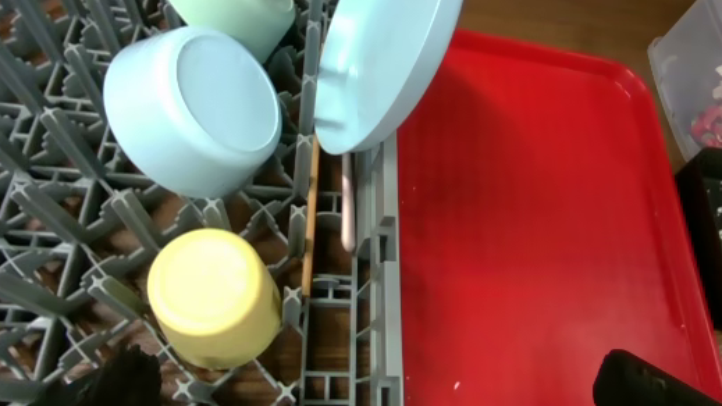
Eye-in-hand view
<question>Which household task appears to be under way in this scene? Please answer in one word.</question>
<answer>Dishes</answer>
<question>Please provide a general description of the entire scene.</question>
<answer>A grey plastic rack on the left holds several pieces of pastel-coloured tableware, including a yellow cup and pale blue dishes. To its right lies a flat red surface with a raised rim, resembling a tray. Dark gripper tips are visible near the lower edge, and parts of other containers appear at the right.</answer>
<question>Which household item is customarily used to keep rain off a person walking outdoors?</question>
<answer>An umbrella</answer>
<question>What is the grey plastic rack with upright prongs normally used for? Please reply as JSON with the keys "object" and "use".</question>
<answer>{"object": "dish rack", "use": "holding dishes while they drain and dry"}</answer>
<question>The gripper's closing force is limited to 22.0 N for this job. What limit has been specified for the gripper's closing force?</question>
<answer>The closing force is limited to 22.0 N.</answer>
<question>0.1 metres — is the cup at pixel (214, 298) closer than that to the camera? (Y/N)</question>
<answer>N</answer>
